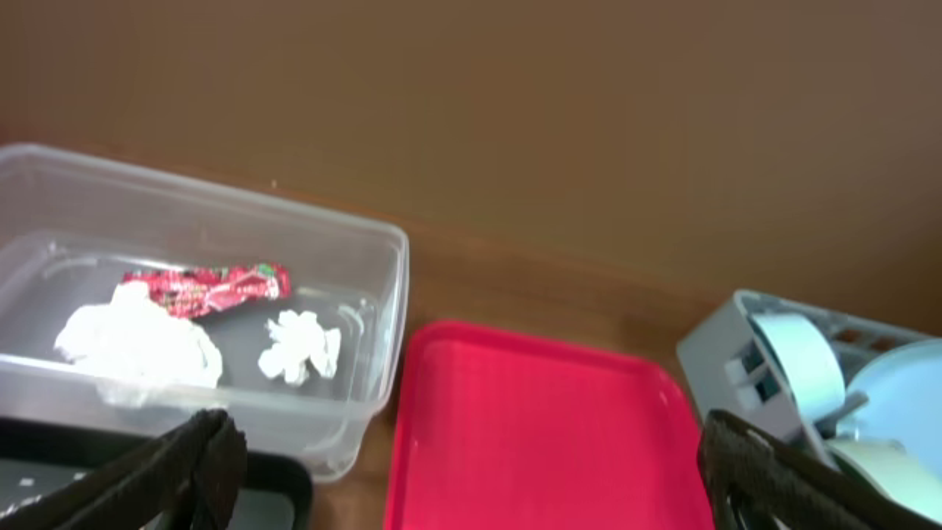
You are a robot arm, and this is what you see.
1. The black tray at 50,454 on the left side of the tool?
Yes
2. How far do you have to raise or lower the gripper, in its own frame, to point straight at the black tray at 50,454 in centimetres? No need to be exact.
down 17
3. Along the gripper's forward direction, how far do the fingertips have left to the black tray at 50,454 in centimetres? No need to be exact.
15
